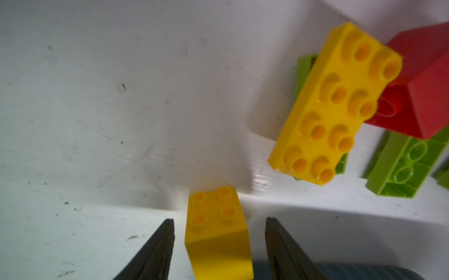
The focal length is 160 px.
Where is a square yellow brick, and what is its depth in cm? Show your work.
Location: (217, 235)
Edges: (185, 239), (248, 231)
Span in the image = √((248 - 185)² + (239 - 231)²) = 64 px
True span ≈ 3.2 cm
Distance from the camera = focal length × true span / span in the image = 160 × 3.2 / 64 = 8.0 cm
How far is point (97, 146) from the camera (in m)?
0.087
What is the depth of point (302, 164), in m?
0.076
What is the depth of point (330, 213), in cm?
12.7
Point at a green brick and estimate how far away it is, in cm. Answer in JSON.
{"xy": [406, 155], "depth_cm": 10.2}
